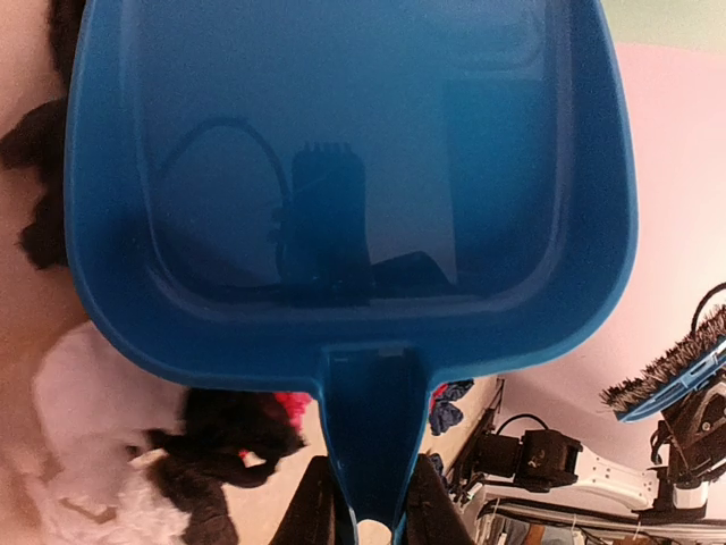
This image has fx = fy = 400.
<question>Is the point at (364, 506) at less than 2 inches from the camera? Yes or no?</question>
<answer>no</answer>
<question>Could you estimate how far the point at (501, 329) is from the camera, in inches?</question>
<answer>It's 3.1 inches away.</answer>
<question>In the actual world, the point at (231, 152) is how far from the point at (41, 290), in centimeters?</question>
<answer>Roughly 6.1 centimeters in a straight line.</answer>
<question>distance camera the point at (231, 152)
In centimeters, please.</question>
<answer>Estimated at 8.1 centimeters.</answer>
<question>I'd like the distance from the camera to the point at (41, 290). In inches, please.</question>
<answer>Its depth is about 3.1 inches.</answer>
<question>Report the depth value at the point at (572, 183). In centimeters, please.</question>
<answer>The depth is 8.6 centimeters.</answer>
